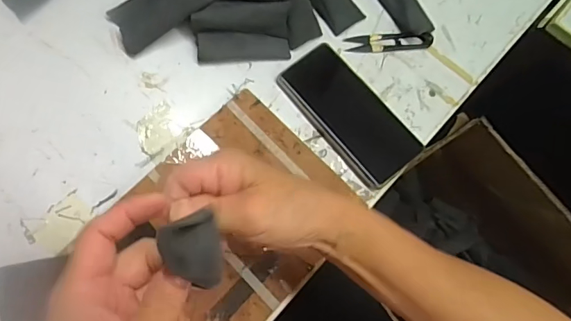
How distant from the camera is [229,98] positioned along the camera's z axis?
0.47m

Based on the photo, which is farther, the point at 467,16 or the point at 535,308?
the point at 467,16

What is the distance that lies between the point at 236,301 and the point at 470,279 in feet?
0.69

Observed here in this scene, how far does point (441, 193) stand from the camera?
40.38 inches

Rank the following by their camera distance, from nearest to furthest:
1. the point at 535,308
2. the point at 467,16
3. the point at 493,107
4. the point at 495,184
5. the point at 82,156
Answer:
1. the point at 535,308
2. the point at 82,156
3. the point at 467,16
4. the point at 493,107
5. the point at 495,184

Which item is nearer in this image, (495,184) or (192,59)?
(192,59)

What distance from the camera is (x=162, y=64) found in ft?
1.56

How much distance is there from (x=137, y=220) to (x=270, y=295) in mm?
227

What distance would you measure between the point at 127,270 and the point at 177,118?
0.813 ft

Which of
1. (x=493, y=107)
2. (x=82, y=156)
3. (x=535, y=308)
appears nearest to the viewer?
(x=535, y=308)

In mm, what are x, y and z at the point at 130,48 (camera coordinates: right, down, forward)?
(-172, -124, 466)

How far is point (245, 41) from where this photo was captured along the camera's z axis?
485 mm

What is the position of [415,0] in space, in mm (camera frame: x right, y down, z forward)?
(150, -189, 525)

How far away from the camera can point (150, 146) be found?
1.471 feet

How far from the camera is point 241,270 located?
42.6 centimetres

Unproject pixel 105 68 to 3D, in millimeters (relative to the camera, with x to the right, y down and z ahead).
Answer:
(-199, -102, 464)

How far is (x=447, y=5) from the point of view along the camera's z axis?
0.55m

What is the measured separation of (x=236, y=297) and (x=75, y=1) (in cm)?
36.9

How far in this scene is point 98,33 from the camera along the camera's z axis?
0.47 metres

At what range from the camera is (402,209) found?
98.3cm

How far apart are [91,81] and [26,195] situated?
0.446 ft

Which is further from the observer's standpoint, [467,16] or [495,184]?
[495,184]

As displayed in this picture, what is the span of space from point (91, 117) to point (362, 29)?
323 mm
